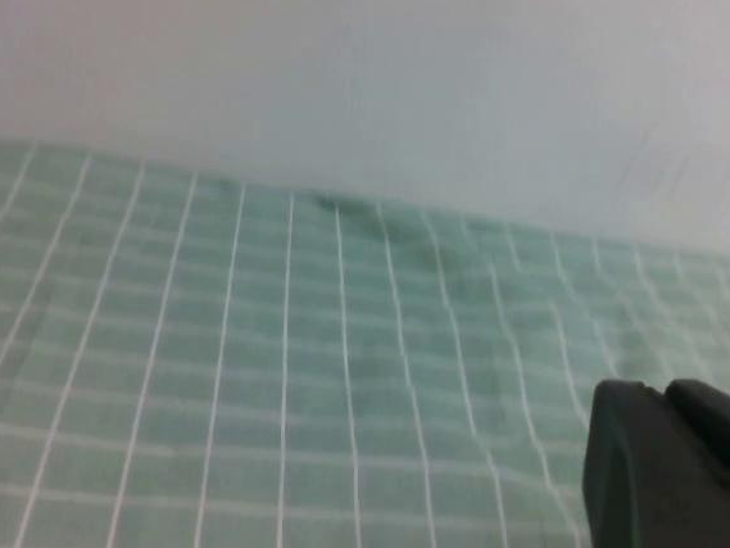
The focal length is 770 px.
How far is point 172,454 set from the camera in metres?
0.49

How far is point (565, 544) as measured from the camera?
500mm

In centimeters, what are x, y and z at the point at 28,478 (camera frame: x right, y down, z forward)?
(-19.6, 11.9, 45.5)

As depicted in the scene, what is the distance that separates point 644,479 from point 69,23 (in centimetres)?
66.4

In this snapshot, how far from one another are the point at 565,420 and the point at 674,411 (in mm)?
507

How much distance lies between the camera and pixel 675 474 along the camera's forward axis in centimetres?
8.8

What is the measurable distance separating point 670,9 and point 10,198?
22.73 inches

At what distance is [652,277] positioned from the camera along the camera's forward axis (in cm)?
77.6

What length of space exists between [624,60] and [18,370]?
1.805ft

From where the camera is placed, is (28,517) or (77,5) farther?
(77,5)

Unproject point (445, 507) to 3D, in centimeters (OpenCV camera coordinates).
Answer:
(5.2, 15.0, 50.1)

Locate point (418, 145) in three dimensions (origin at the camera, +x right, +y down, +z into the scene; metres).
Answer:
(0.051, -0.122, 0.736)

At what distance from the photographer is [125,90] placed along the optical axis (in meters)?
0.69

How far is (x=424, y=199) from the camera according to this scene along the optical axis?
77.8 cm

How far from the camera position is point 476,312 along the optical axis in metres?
0.67

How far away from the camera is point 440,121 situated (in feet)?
2.36

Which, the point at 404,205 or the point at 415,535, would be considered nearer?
the point at 415,535

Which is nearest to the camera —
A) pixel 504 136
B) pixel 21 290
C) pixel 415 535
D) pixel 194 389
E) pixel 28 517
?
pixel 28 517

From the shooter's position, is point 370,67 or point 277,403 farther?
point 370,67

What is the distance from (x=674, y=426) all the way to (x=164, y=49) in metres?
0.64

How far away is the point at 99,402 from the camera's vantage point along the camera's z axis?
50.8 cm

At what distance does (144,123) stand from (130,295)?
0.634 ft

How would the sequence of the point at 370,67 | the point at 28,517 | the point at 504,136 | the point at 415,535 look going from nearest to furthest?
the point at 28,517, the point at 415,535, the point at 370,67, the point at 504,136
